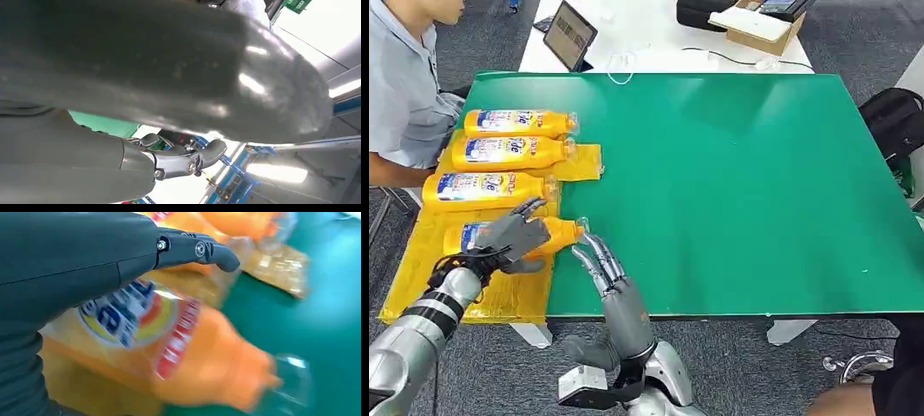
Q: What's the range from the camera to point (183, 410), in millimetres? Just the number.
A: 183
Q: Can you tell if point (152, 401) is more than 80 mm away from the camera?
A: Yes.
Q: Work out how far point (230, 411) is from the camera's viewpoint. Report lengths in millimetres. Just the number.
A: 187
